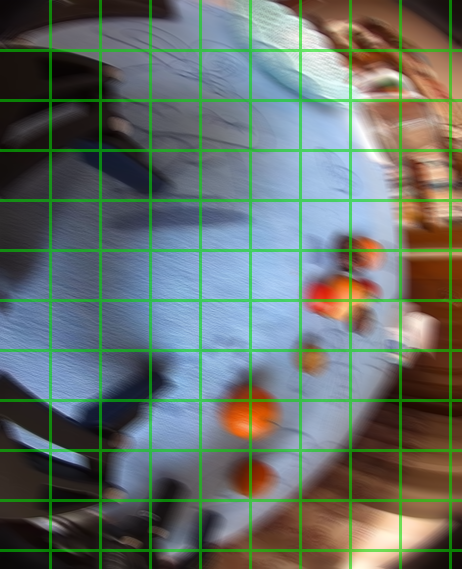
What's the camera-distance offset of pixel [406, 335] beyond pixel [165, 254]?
8.9 in.
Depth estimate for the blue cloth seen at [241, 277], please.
5.7 in.
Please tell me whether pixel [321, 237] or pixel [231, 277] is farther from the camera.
Pixel [321, 237].
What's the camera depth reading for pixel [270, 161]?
6.3 in.
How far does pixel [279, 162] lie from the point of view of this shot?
6.6 in.
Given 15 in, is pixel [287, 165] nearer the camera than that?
Yes.
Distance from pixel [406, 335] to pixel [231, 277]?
17.2 in.
